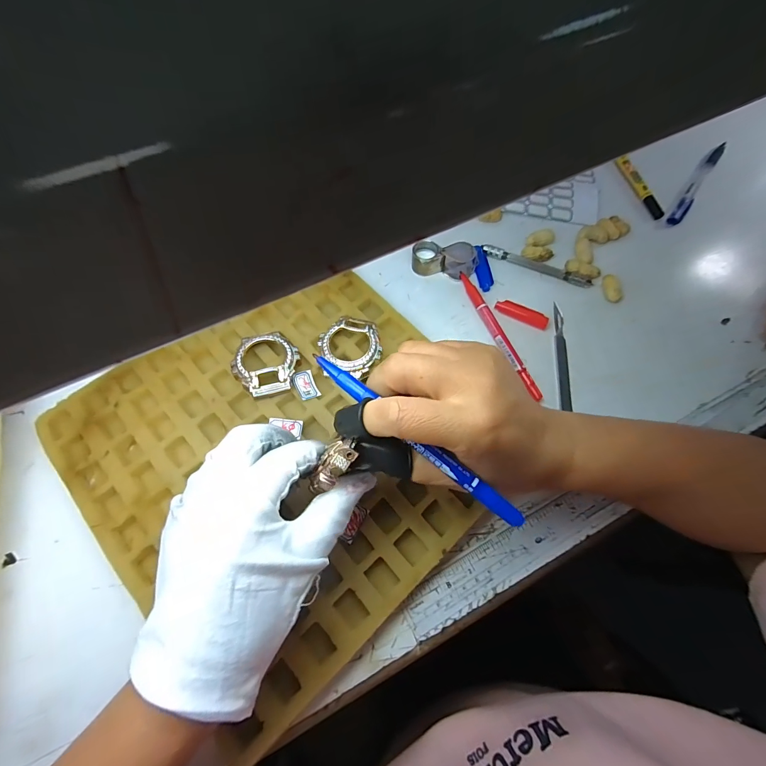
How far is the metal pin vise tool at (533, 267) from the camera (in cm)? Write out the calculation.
Edge pixels: (475, 246), (592, 285)
Actual size across the view ≈ 11.5 cm
Size in the image = √((592 - 475)² + (285 - 246)²) = 123 px
Focal length ≈ 370 px
Depth = focal length · actual size / size in the image = 370 · 11.5 / 123 = 34.6 cm
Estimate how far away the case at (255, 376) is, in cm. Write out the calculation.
Edge pixels: (231, 360), (299, 360)
Actual size across the view ≈ 5.1 cm
Size in the image = 299 - 231 = 68 px
Depth = focal length · actual size / size in the image = 370 · 5.1 / 68 = 27.7 cm
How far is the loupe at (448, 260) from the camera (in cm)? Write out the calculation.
Edge pixels: (411, 258), (476, 261)
Actual size across the view ≈ 6.0 cm
Size in the image = √((476 - 411)² + (261 - 258)²) = 65 px
Depth = focal length · actual size / size in the image = 370 · 6.0 / 65 = 34.2 cm
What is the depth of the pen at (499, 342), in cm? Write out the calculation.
Edge pixels: (461, 274), (538, 401)
Actual size across the view ≈ 12.7 cm
Size in the image = √((538 - 461)² + (401 - 274)²) = 149 px
Depth = focal length · actual size / size in the image = 370 · 12.7 / 149 = 31.5 cm
